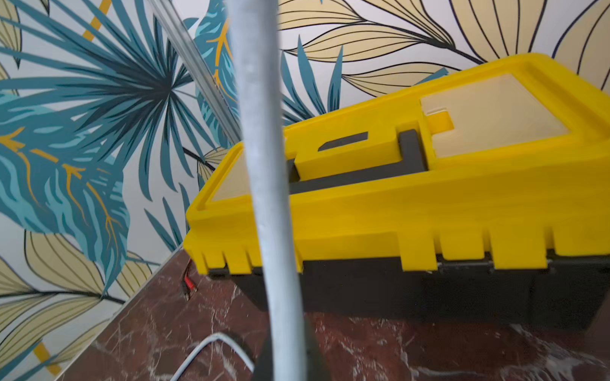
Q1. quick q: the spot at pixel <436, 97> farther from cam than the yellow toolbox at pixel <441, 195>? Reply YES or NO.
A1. YES

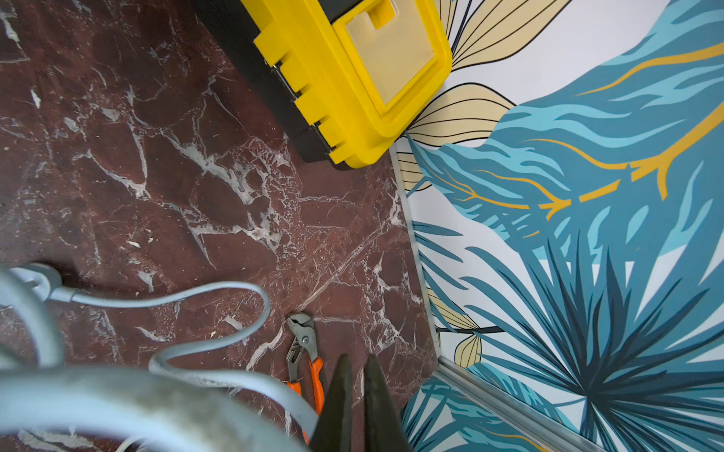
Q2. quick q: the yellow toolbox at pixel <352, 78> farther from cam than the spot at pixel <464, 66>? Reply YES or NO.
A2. NO

